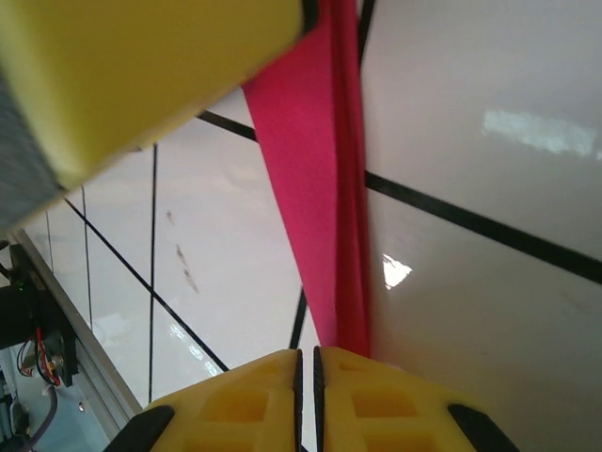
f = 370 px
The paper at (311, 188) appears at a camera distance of 103 mm.
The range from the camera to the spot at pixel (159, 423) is 59 mm.
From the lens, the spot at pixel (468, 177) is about 77 mm away.
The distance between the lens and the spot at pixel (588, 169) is 63 mm.
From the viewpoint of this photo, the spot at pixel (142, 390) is 237 mm away.
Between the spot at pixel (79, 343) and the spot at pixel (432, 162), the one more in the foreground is the spot at pixel (432, 162).
